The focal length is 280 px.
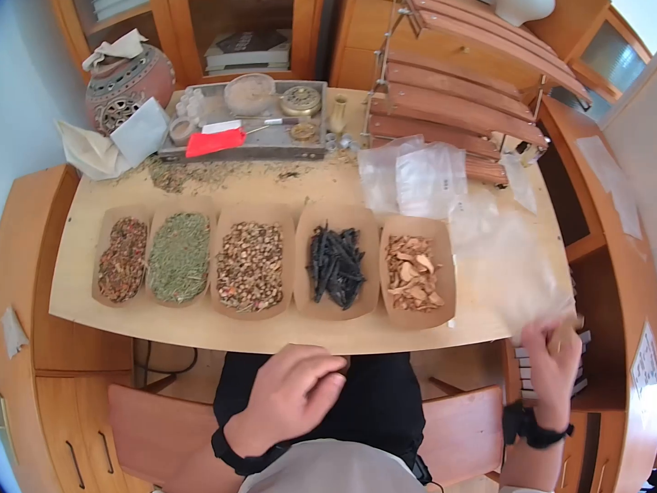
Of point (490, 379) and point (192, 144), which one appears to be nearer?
point (192, 144)

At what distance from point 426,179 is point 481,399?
616 mm

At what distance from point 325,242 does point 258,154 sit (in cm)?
19.6

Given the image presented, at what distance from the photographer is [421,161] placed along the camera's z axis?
0.42 metres

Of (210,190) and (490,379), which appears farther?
(490,379)

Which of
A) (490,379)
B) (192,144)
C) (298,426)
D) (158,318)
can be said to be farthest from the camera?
(490,379)

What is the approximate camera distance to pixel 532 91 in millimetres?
418

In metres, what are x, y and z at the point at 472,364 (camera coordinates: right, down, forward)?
(0.676, 0.575, 1.136)

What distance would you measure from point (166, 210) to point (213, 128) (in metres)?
0.17

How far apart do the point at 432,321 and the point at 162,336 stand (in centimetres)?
39.8

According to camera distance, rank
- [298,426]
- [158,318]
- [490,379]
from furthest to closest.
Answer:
[490,379]
[158,318]
[298,426]

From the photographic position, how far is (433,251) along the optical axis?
0.43m

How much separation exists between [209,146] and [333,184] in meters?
0.22

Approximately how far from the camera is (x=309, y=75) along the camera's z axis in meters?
0.70

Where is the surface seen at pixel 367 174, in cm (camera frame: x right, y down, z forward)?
(6.2, -11.6, 44.2)

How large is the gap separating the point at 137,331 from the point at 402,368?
1.804 ft

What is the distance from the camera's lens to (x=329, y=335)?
14.62 inches

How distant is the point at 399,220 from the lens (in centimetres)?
42.4

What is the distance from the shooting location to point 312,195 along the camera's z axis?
459 millimetres

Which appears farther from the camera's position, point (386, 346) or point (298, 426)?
point (386, 346)

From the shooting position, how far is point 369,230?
0.42 meters

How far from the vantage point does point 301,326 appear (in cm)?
36.9

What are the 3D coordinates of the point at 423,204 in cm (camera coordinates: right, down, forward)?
(15.2, -6.8, 43.1)
